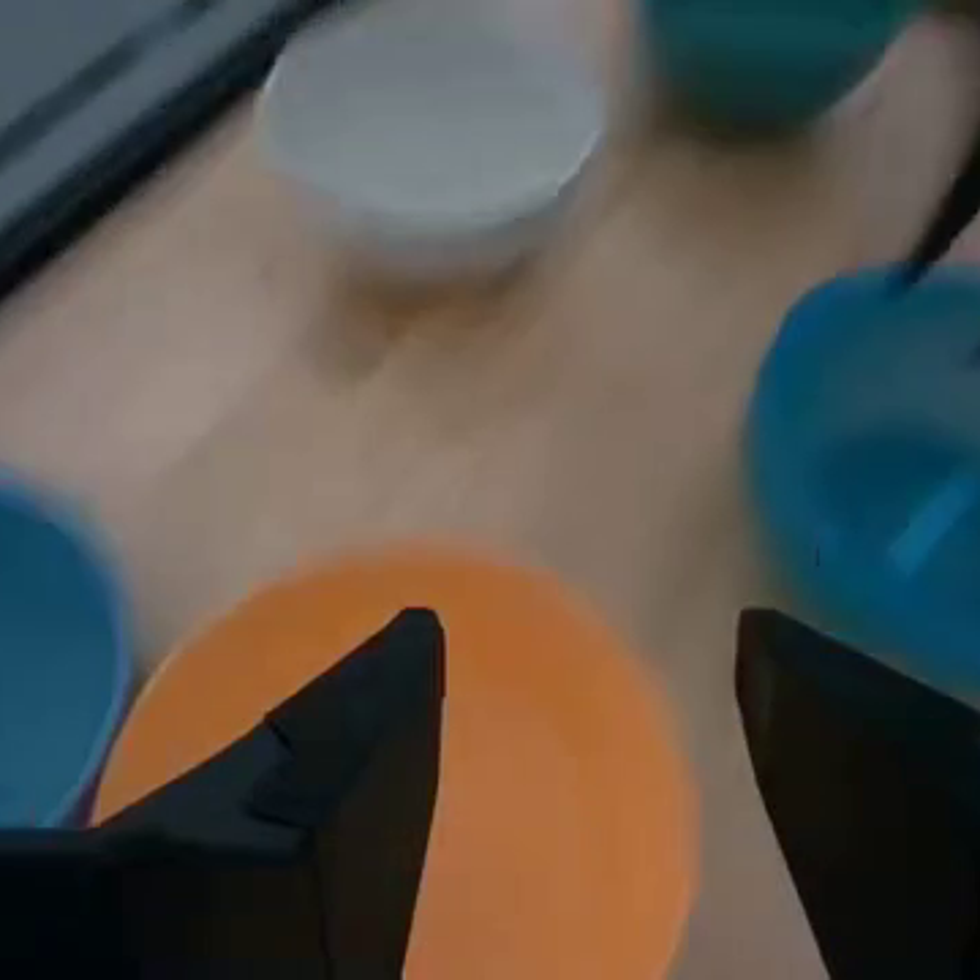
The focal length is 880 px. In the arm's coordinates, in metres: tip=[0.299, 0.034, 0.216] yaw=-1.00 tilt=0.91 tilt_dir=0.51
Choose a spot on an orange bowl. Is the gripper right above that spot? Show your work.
Orange bowl: pixel (543, 790)
Going straight down, the gripper lands at: (505, 899)
Error right in the image ≈ 0.013 m
Error up in the image ≈ 0.035 m
Image right, in the arm's axes = (cos(yaw), sin(yaw)) = (cos(-1.00), sin(-1.00)) = (0.540, -0.841)
Image up, in the arm's axes = (-sin(yaw), cos(yaw)) = (0.841, 0.540)
Move = error right · image right + error up · image up = 0.013 · (0.540, -0.841) + 0.035 · (0.841, 0.540) = (0.036, 0.008) m
Goal = tip + move = (0.299, 0.034) + (0.036, 0.008) = (0.335, 0.042) m
Distance to move = √(0.036² + 0.008²) = 0.037 m
Lined up (within 0.02 m)? 0.037 ≥ 0.02, so no
